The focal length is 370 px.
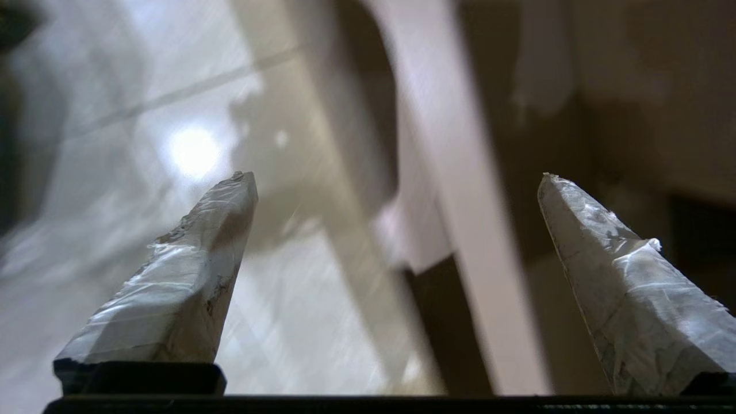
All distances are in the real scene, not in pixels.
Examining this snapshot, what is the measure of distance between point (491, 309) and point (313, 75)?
0.366 meters

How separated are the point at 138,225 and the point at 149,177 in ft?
0.229

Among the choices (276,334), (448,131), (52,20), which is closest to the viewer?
(448,131)

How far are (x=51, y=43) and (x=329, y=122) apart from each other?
343 mm

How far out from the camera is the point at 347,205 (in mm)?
546

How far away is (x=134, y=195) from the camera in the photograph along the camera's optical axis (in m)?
0.498

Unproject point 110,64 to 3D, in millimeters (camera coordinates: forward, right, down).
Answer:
(456, -323, -179)

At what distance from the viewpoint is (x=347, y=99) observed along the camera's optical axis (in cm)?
50.9

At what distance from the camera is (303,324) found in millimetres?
579

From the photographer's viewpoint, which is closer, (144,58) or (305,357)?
(144,58)

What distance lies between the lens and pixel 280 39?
47.9cm

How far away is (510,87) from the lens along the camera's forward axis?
306 mm

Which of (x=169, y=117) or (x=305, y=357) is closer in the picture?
(x=169, y=117)

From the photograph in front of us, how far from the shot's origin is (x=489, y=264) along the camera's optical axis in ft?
1.046

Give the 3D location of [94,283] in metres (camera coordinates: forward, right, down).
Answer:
(0.519, -0.391, 0.105)

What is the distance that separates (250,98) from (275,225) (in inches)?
6.99

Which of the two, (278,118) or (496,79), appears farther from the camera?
(278,118)

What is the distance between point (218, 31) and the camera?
1.527 feet

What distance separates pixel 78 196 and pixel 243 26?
0.313m

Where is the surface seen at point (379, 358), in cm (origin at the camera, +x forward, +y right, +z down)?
(61.4, 1.3, 24.7)

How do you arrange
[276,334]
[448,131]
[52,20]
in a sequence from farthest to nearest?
1. [276,334]
2. [52,20]
3. [448,131]

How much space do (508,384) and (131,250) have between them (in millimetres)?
504

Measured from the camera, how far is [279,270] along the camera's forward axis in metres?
0.553
